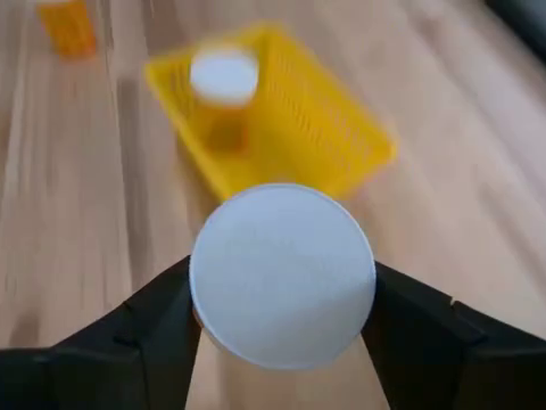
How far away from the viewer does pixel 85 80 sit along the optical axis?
12.78 inches

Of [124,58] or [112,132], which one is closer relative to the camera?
[112,132]

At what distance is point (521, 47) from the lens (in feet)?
1.28

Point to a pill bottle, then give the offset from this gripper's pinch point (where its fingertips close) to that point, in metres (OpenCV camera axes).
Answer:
[281, 273], offset (-0.002, -0.003, -0.026)

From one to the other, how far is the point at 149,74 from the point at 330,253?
22.0 cm

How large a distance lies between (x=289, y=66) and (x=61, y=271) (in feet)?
0.72

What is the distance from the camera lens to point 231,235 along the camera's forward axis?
8.5 cm

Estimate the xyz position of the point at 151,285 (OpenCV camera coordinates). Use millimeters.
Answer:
(-28, 18, 83)

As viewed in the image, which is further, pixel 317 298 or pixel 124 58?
pixel 124 58

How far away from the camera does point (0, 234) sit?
0.24m

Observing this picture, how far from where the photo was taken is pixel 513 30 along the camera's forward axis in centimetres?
40.3

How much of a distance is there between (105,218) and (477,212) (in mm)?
274

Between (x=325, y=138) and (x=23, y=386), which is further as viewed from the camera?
(x=325, y=138)

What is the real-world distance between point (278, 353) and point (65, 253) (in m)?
0.21

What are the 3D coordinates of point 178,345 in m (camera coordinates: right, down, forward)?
(-0.020, 0.030, 0.076)

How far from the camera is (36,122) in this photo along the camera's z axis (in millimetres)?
296

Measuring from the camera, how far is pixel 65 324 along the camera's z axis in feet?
0.71

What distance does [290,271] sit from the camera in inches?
3.31
